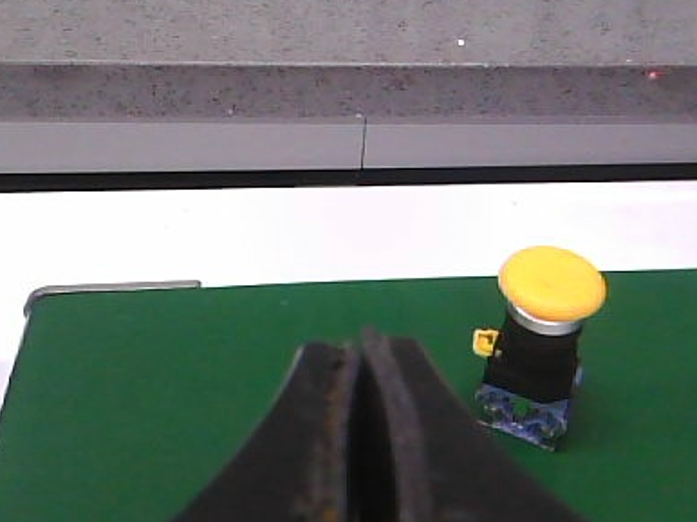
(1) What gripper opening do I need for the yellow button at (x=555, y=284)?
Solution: Maybe 39 millimetres.
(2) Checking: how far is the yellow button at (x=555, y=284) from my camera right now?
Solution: Roughly 330 millimetres.
